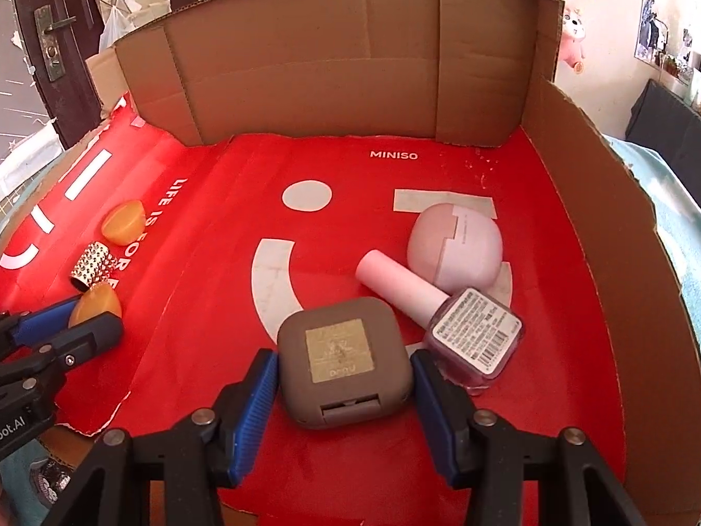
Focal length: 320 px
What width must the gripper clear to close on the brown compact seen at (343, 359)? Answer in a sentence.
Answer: The physical width of the brown compact seen at (343, 359) comes out to 4.6 cm.
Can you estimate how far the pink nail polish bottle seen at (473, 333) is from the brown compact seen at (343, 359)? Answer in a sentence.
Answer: The segment joining the brown compact seen at (343, 359) and the pink nail polish bottle seen at (473, 333) has a length of 5.0 cm.
